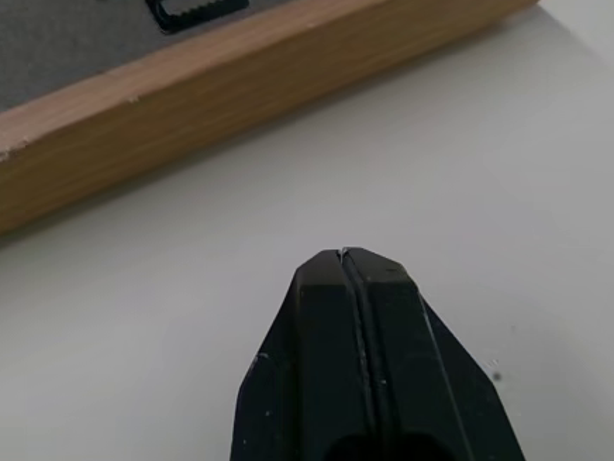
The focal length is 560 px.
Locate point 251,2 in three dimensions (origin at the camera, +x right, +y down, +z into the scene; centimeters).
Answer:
(-1.5, -6.2, 14.8)

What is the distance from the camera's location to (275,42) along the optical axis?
0.133m

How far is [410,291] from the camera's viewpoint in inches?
2.93

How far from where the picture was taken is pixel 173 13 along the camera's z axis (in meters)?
0.146

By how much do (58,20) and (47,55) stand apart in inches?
0.51

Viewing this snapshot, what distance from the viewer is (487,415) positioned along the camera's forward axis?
6.4 centimetres

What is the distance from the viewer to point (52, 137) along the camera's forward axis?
0.122 meters

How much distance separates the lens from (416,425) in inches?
2.33

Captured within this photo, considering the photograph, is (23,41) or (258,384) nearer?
(258,384)

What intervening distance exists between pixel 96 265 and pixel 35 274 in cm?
1.5

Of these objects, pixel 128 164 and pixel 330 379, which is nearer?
pixel 330 379

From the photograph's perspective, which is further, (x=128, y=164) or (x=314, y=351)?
(x=128, y=164)

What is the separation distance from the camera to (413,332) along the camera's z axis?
69 millimetres

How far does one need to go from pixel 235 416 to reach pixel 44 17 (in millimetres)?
130

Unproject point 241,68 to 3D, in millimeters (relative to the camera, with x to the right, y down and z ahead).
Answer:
(-16, -39, 133)

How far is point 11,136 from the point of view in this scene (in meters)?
0.120

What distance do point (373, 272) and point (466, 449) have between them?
2.8 centimetres

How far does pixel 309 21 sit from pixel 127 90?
0.047m

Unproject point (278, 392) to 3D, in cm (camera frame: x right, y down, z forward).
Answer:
(-0.3, 1.9, 6.6)

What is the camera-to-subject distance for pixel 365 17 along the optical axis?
5.49 inches
